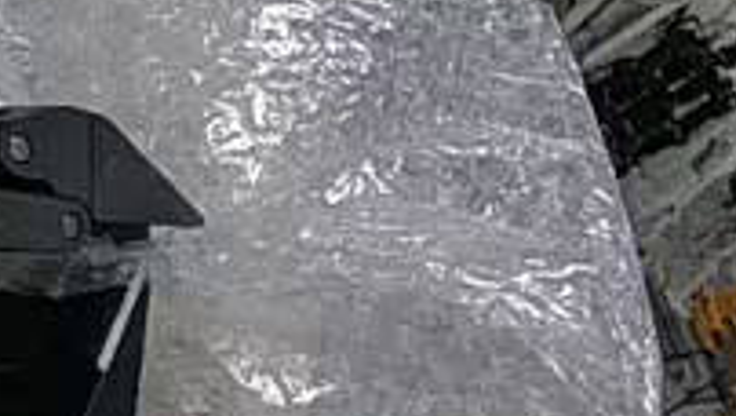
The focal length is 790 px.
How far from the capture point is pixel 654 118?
309.9 centimetres

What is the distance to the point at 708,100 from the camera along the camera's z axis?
9.934 feet

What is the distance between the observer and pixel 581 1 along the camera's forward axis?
3455 millimetres

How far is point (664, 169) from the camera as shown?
482.8 centimetres
